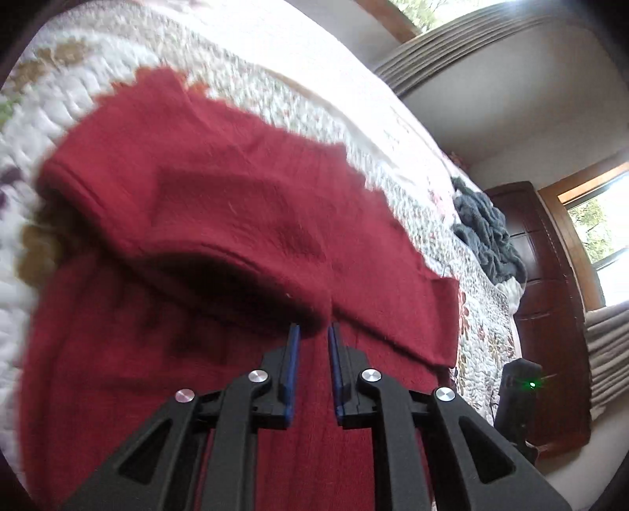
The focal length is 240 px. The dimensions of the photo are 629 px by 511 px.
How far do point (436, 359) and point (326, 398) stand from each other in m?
0.23

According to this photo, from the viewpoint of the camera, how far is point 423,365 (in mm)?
292

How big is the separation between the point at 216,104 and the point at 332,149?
17.2cm

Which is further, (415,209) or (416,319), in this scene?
(415,209)

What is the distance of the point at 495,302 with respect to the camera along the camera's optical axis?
2.533 ft

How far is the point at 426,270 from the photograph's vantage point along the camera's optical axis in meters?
0.41

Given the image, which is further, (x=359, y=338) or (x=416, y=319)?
(x=416, y=319)

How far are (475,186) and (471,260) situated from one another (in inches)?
31.07

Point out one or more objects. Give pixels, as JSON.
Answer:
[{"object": "sweater", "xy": [205, 204]}, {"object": "dark wooden cabinet", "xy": [550, 315]}, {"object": "green light", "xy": [532, 385]}]

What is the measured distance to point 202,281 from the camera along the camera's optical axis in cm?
12.6

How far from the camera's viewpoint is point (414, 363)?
274 millimetres

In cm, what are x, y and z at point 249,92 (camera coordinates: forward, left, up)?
(26.7, 9.2, 24.8)

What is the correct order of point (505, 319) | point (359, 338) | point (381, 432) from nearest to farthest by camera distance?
point (381, 432), point (359, 338), point (505, 319)

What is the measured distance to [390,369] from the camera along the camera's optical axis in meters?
0.24

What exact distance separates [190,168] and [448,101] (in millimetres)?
1919

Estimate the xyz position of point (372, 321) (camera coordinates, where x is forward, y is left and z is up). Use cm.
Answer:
(23.4, -5.8, -5.4)

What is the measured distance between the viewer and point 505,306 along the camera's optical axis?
78.6 cm

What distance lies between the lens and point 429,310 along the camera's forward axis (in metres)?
0.35
